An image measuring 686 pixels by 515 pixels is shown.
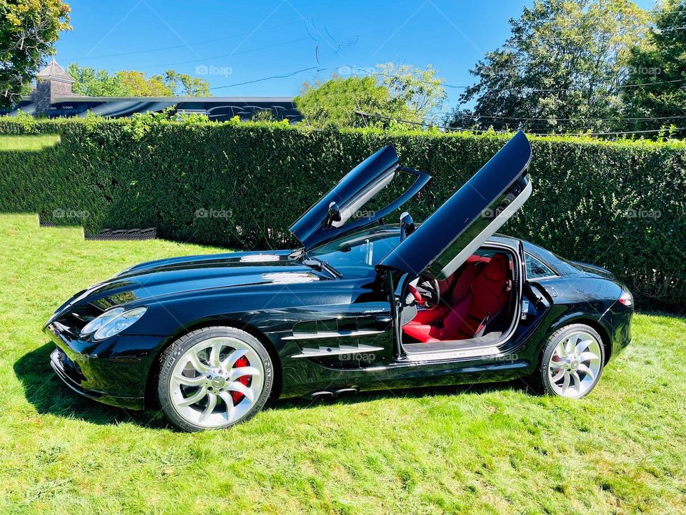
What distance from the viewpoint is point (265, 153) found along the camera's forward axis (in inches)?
398

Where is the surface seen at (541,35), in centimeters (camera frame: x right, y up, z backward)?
(1387, 1552, -3575)

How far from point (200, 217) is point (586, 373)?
28.0 ft

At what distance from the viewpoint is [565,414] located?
3834 millimetres

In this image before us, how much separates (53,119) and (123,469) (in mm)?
12232

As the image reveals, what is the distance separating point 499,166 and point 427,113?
35328mm

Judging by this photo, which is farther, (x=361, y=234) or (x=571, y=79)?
(x=571, y=79)

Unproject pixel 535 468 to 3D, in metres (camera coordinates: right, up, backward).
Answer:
(1.18, -1.30, -3.14)

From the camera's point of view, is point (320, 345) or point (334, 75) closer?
point (320, 345)

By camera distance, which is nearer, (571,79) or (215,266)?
(215,266)

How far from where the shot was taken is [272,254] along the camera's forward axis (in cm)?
477

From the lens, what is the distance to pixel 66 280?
23.1ft

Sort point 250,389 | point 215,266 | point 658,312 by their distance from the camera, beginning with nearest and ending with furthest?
1. point 250,389
2. point 215,266
3. point 658,312

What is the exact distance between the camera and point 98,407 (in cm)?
351

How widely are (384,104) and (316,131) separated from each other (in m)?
22.5

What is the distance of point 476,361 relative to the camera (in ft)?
12.8

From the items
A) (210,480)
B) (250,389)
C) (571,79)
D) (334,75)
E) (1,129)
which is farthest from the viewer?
(571,79)

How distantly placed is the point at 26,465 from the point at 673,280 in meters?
7.85

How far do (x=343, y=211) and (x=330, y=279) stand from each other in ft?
2.59

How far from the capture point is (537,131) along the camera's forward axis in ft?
108

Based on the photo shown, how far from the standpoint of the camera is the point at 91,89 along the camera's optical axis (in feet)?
258

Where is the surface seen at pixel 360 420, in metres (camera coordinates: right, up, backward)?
(0.12, -1.14, -3.57)

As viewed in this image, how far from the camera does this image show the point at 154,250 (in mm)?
9734
